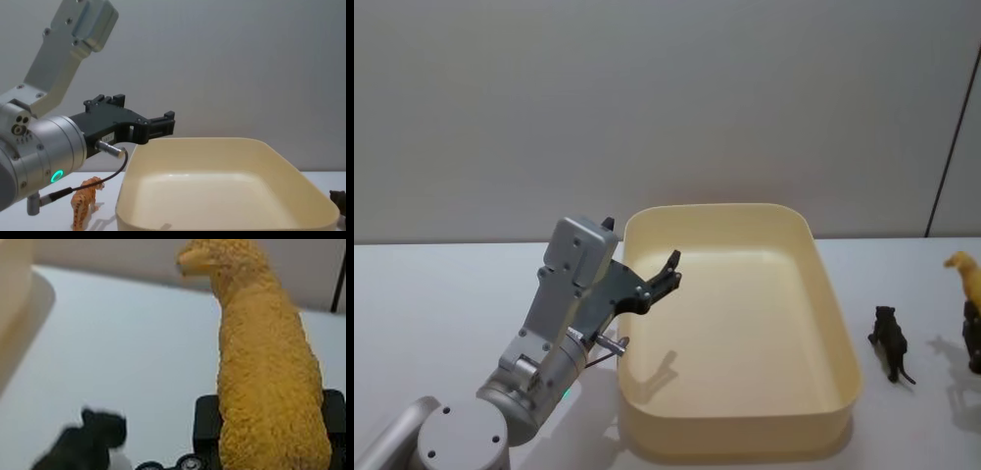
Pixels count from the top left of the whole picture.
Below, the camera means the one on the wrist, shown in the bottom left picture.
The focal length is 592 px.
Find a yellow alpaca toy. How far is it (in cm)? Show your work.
Location: (261, 358)
Edge pixels: (217, 383), (318, 361)
Size in pixels = √((318 - 217)² + (383 - 361)²) = 103 px
True size ≈ 2.9 cm
Depth = focal length × true size / size in pixels = 592 × 2.9 / 103 = 16.7 cm
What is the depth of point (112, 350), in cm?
36.6
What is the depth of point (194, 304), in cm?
42.5
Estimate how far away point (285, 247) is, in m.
0.430
